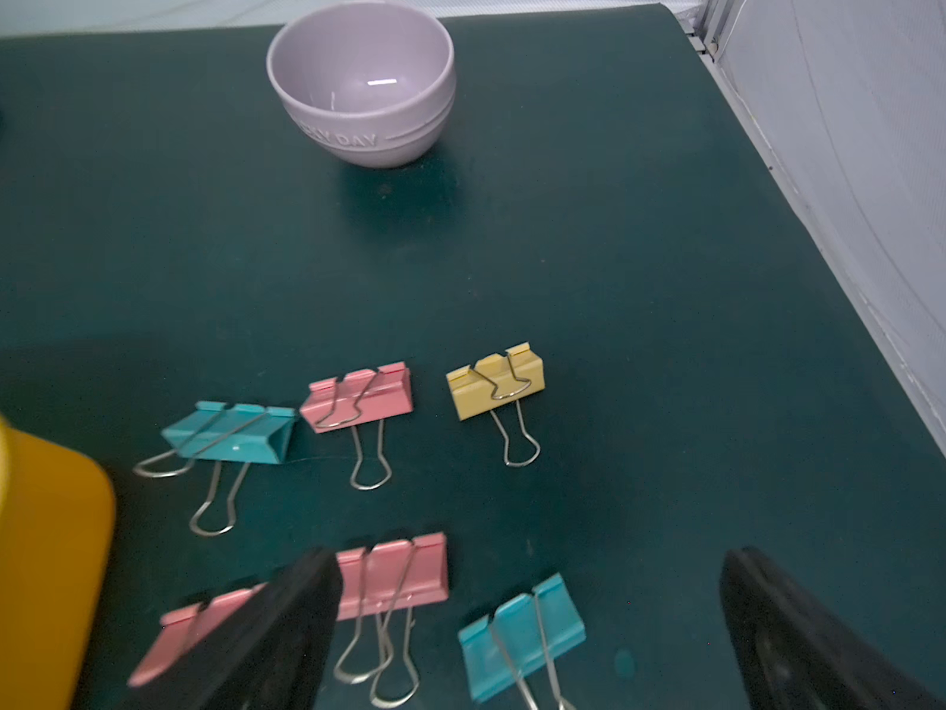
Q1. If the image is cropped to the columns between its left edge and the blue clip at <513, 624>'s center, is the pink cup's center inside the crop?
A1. yes

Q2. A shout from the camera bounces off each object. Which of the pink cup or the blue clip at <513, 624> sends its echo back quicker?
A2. the blue clip

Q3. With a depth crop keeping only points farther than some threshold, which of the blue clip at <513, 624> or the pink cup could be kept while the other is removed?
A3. the pink cup

